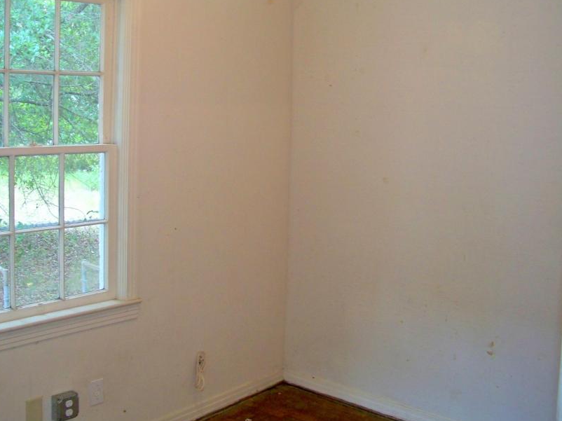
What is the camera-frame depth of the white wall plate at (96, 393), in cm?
299.3
